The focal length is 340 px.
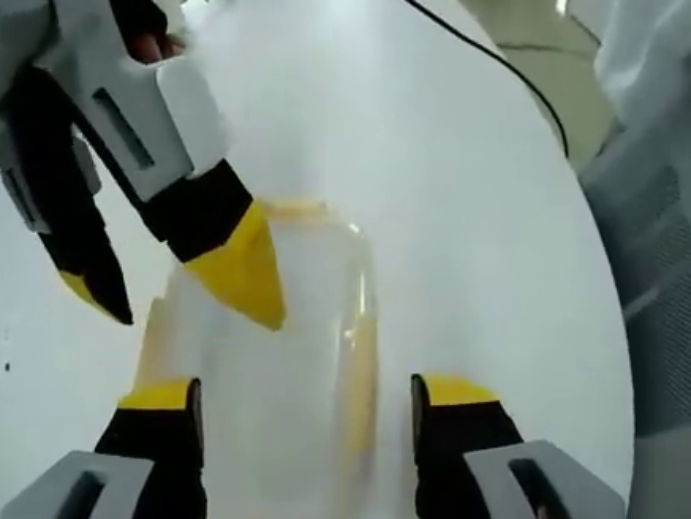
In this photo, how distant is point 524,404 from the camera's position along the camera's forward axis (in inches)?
7.33

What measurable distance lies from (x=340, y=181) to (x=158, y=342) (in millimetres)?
199

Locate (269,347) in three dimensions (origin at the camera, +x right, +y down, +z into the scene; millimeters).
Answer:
(-51, 61, 221)

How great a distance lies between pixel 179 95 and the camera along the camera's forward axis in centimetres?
6.8

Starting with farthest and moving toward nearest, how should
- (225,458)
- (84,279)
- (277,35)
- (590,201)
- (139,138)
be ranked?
(277,35) > (590,201) > (225,458) > (84,279) > (139,138)

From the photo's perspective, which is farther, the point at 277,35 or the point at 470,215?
the point at 277,35

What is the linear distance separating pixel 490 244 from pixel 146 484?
247 millimetres

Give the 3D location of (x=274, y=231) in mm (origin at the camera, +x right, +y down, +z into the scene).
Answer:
(-56, -22, 261)

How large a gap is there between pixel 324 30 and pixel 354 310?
39.7 cm

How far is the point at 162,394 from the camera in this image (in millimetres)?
86

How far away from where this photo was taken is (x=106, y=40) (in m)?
0.052

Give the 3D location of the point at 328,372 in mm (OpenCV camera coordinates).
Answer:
(-10, 74, 212)

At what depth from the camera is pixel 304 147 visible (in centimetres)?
29.7

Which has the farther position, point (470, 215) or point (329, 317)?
point (470, 215)

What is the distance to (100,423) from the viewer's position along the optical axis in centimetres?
19.9

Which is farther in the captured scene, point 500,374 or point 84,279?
point 500,374

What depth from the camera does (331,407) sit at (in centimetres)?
20.1

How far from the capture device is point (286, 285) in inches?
9.47

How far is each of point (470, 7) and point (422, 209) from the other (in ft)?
8.593

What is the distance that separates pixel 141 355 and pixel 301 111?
277mm

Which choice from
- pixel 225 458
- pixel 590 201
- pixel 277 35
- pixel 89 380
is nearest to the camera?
pixel 225 458

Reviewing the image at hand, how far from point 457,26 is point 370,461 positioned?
20.17 inches

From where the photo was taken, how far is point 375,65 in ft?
1.129
